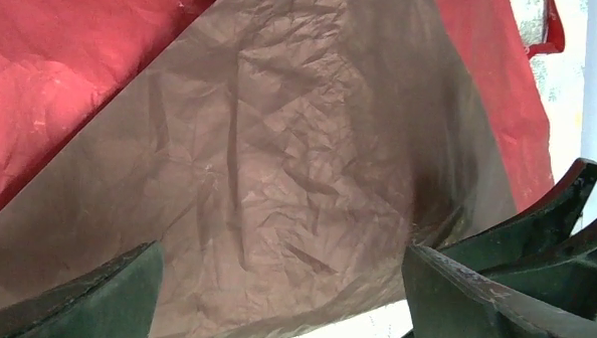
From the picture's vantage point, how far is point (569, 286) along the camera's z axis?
22.0 centimetres

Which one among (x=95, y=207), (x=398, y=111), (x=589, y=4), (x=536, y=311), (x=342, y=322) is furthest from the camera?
(x=589, y=4)

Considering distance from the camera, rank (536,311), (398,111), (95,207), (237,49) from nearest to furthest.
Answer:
(536,311) < (95,207) < (237,49) < (398,111)

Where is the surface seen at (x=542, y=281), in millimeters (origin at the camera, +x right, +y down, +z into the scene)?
(126, 58, 220)

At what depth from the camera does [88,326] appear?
9.2 cm

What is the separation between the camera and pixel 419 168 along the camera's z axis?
0.878 ft

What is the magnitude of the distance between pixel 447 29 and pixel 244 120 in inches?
9.09

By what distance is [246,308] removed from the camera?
222 millimetres

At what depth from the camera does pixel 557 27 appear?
0.506 meters

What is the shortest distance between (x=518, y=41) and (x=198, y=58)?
0.382 m

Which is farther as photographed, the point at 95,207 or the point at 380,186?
the point at 380,186

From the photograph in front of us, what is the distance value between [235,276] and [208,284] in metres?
0.016

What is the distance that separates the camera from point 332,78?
23.0 centimetres

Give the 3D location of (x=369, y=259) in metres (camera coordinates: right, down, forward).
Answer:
(0.042, 0.053, 0.254)

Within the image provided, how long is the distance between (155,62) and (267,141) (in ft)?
0.203

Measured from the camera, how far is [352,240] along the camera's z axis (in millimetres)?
245

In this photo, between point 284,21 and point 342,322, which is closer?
point 284,21

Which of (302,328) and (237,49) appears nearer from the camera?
(237,49)

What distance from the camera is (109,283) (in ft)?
0.338

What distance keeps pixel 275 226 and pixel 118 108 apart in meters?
0.095

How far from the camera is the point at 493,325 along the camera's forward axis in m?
0.084

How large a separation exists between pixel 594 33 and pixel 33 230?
0.749 m

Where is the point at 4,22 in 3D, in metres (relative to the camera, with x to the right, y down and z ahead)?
(-0.098, -0.049, 0.145)
